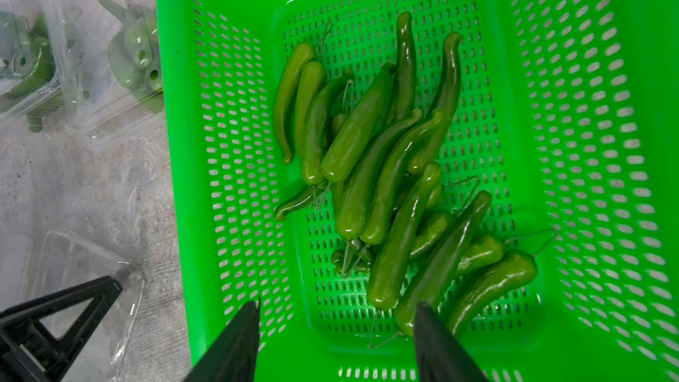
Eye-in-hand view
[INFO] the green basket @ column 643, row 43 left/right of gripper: right
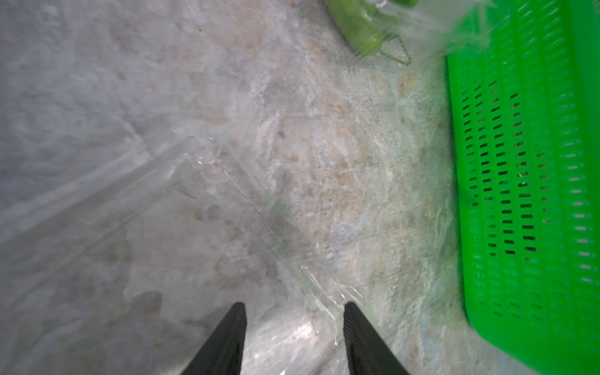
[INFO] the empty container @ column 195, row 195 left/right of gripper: left
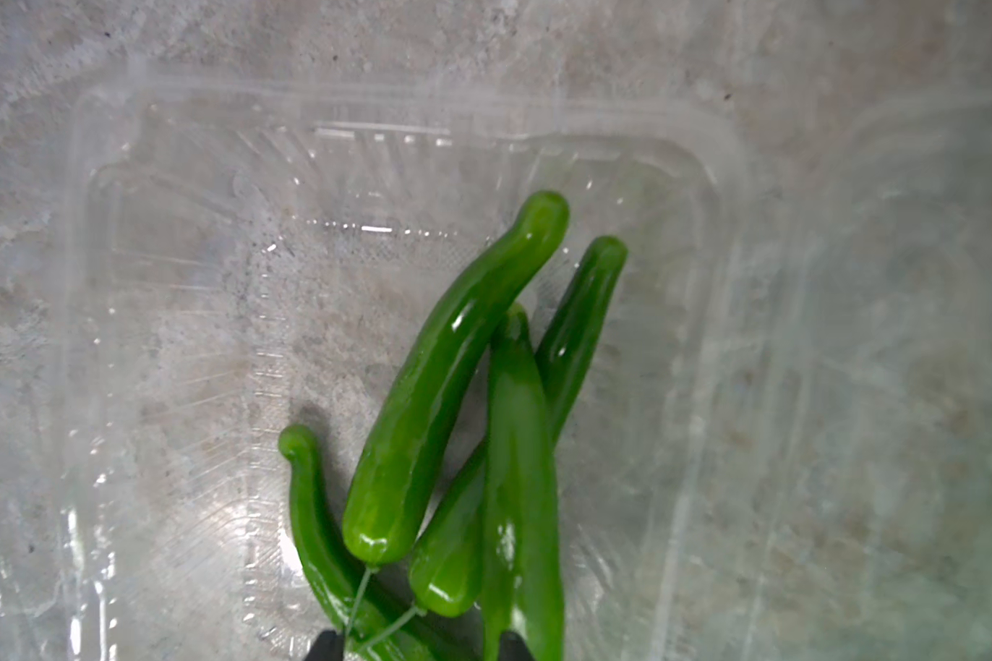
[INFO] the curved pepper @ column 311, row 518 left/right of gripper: left
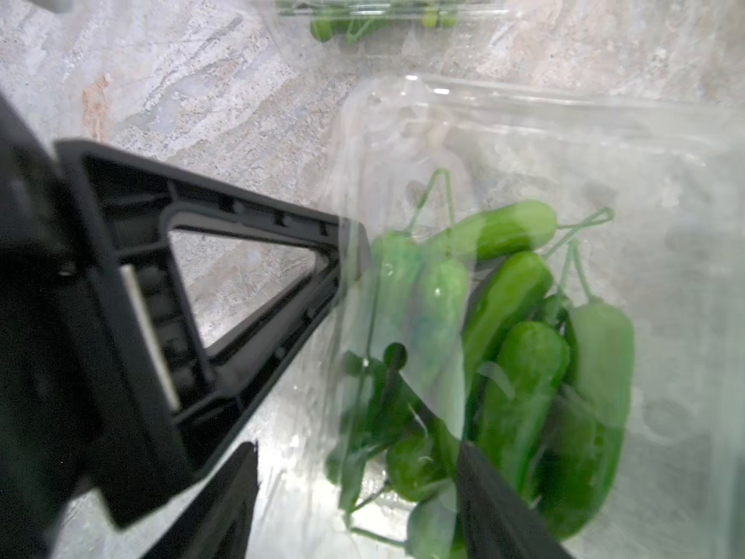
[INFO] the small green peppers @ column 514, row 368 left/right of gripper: right
